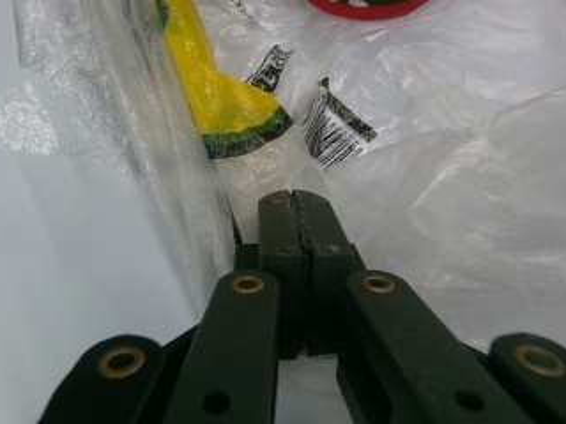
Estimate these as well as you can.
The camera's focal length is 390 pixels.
Depth to the spot at (32, 366), please.
Answer:
around 10.8 centimeters
4 centimeters: is the spot at (526, 271) farther than that from the camera?
Answer:
yep
Please report the distance between the lens and the spot at (368, 186).
Answer:
around 9.9 centimeters
What's the distance to the spot at (177, 223) from the camera position?
Answer:
around 10.2 centimeters
How far off is the spot at (340, 184) from whoever took this picture?
Answer:
around 10.0 centimeters
Quick one: depth of the spot at (267, 207)?
Answer:
around 9.4 centimeters
